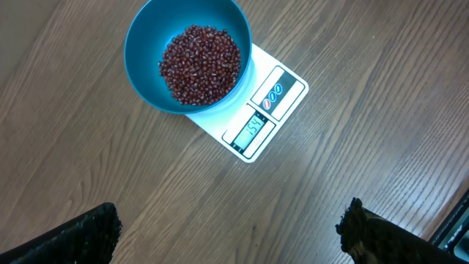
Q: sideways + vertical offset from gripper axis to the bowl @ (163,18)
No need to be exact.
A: That's 102mm left and 69mm up.
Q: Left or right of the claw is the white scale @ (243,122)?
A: I'm going with right.
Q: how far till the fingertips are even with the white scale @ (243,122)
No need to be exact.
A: About 263mm along the axis.
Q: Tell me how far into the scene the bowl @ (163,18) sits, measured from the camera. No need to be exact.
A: Roughly 335mm from the viewpoint.
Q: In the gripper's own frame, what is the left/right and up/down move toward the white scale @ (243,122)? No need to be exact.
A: Shift 12mm right and 74mm down.
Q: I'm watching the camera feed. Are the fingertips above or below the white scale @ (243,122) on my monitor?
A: In the image, the fingertips are below the white scale @ (243,122).
